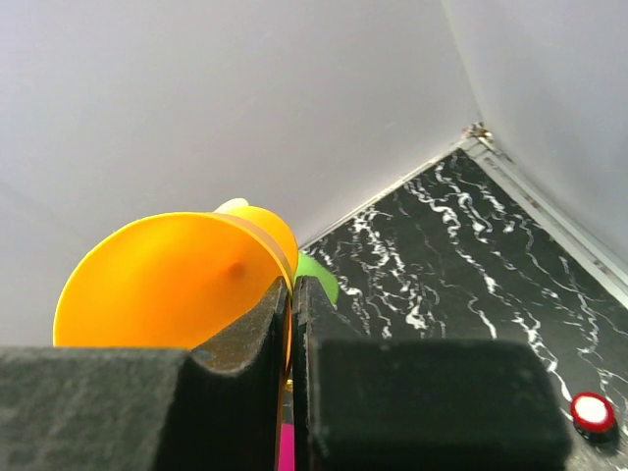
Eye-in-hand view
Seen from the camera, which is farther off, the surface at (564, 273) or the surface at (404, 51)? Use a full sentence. Checking the surface at (564, 273) against the surface at (404, 51), the farther from the camera turns out to be the surface at (404, 51).
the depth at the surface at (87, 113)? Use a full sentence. The range from the camera to the surface at (87, 113) is 63.1 cm.
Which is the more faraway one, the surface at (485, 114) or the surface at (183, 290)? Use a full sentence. Of the pair the surface at (485, 114) and the surface at (183, 290), the one farther out is the surface at (485, 114).
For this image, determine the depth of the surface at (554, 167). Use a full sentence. The camera sees the surface at (554, 167) at a depth of 53.8 cm.
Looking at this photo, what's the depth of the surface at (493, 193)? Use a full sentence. The camera is separated from the surface at (493, 193) by 66.0 cm.
